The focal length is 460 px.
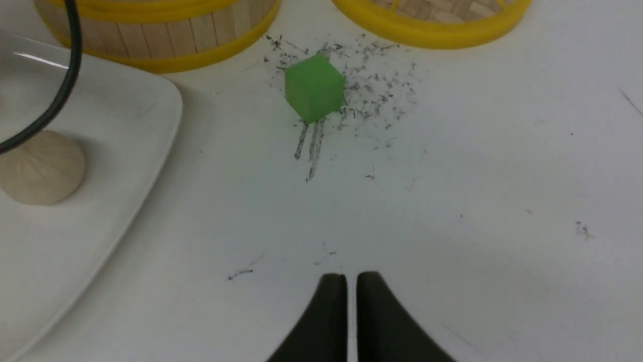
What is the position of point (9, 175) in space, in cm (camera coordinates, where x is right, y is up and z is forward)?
(-19.2, 0.3, 29.0)

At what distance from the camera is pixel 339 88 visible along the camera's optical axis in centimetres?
35.9

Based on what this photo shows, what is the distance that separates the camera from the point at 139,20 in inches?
13.70

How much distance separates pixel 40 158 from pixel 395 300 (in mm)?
278

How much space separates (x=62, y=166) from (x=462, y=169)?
280 mm

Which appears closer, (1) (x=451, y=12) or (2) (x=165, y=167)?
(2) (x=165, y=167)

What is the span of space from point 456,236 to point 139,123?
0.820 ft

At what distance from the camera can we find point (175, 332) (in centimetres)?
27.9

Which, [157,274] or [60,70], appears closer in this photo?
[157,274]

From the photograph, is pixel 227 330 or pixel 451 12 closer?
pixel 227 330

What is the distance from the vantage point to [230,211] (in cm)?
32.5

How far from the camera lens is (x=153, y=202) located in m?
0.326

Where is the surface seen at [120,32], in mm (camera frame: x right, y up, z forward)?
(-153, 113, 357)

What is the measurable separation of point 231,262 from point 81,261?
0.094 m

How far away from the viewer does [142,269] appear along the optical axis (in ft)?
0.983

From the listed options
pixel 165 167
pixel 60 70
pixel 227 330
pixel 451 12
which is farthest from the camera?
pixel 451 12

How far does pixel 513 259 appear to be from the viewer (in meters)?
0.316

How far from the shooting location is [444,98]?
39.4cm

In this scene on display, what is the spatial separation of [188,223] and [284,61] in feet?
0.564

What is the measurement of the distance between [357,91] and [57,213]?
0.796ft

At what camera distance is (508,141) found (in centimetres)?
37.2

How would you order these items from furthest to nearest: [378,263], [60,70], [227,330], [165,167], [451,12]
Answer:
1. [451,12]
2. [60,70]
3. [165,167]
4. [378,263]
5. [227,330]

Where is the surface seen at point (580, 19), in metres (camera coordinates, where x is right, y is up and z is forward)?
(0.259, 0.161, 0.459)
